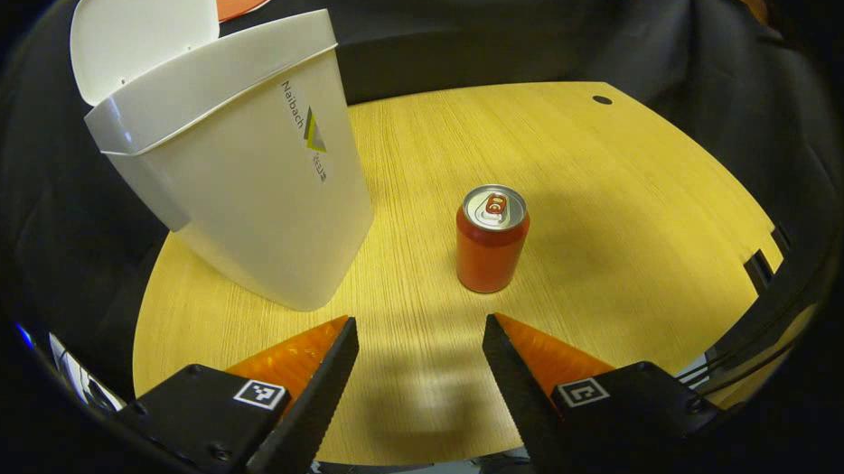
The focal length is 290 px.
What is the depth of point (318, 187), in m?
0.234
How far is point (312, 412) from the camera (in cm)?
6.7
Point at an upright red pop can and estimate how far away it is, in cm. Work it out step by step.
Pixel: (492, 239)
Opposite edges: (457, 239), (525, 239)
Span in pixels = 525 - 457 = 68 px
Actual span ≈ 5.4 cm
Distance = focal length · actual span / span in pixels = 290 · 5.4 / 68 = 23.0 cm
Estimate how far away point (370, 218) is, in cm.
35.1
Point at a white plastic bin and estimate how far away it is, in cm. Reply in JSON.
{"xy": [248, 190], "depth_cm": 16.1}
